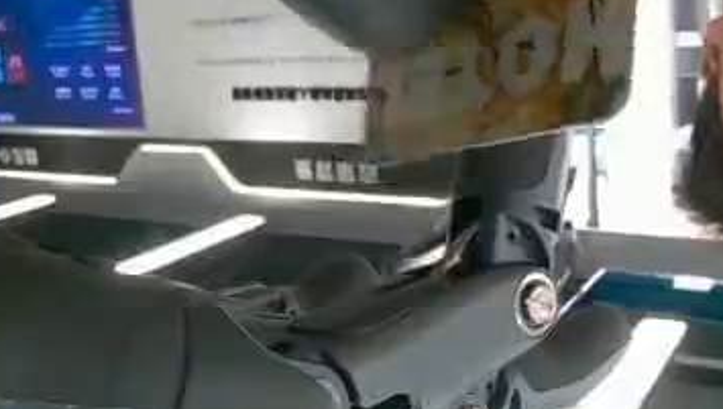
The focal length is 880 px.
- camera-to-surface at (355, 184) distance: 6.44 m
- farther of the surface at (172, 265) and the surface at (652, 287): the surface at (172, 265)
- depth to the surface at (612, 147): 6.24 m
- camera depth of the surface at (196, 64): 6.77 m
